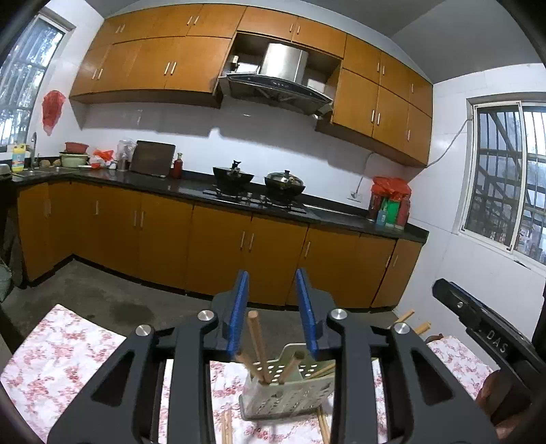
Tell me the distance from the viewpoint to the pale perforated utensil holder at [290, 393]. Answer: about 20.6 cm
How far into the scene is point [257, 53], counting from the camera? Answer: about 148.2 cm
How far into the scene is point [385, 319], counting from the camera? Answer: about 161.8 cm
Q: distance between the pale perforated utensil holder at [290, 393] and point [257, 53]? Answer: about 219.3 cm
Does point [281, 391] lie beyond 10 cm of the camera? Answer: yes
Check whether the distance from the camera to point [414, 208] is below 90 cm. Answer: no
